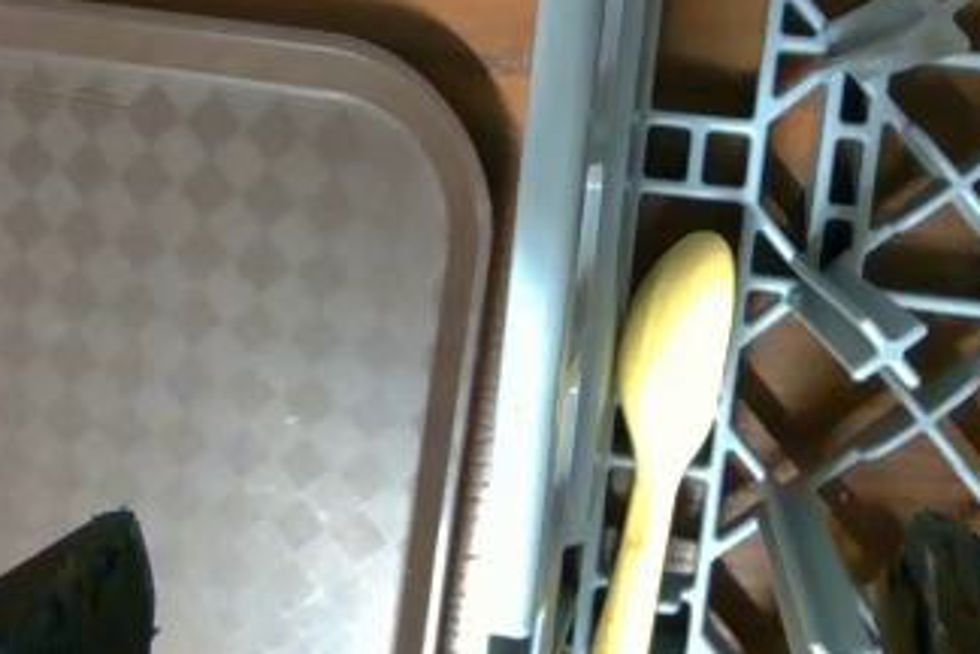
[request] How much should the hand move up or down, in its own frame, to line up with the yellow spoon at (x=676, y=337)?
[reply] Down by 1.5in
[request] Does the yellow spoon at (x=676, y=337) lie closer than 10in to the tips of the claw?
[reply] Yes
